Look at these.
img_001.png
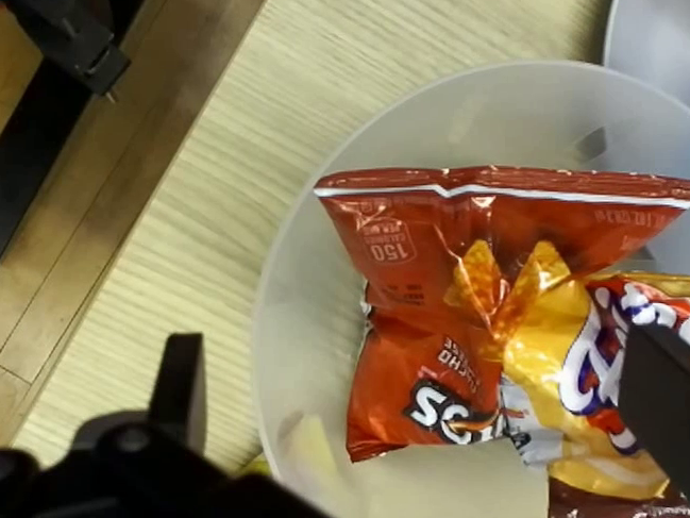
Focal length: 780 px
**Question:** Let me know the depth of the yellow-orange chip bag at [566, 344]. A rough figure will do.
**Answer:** Somewhere near 26 cm.

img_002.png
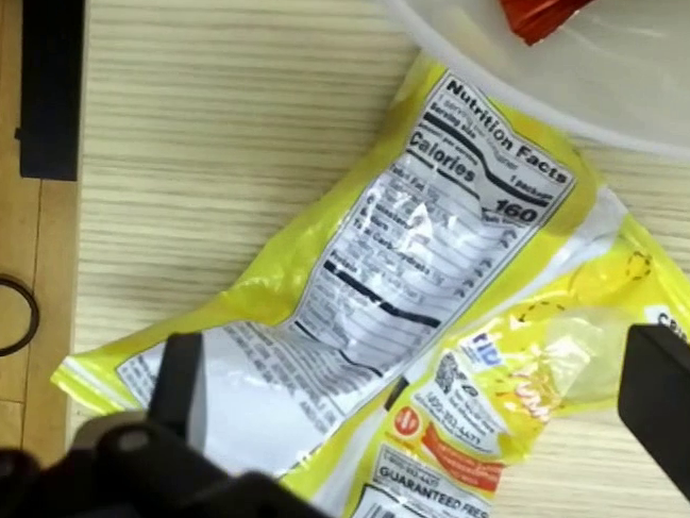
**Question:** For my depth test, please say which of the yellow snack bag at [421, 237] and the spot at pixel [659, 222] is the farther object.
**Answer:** Farther: the spot at pixel [659, 222]

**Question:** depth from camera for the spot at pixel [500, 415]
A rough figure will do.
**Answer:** It's roughly 21 cm from the lens.

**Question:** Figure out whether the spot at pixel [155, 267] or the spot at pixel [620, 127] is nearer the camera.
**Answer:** The spot at pixel [620, 127] is closest.

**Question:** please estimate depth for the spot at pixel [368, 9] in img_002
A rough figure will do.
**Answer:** Roughly 23 cm.

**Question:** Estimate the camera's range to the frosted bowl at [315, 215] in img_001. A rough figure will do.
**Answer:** I'd say 28 cm.

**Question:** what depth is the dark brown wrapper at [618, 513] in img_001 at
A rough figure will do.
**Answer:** 26 cm, roughly.

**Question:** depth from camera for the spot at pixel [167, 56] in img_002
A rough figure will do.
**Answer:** 23 cm or so.

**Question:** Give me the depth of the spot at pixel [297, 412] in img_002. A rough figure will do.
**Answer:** Depth: 19 cm.

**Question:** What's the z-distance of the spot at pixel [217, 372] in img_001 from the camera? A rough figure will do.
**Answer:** Estimated at 33 cm.

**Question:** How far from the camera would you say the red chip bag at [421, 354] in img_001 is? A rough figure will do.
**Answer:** 30 cm, roughly.

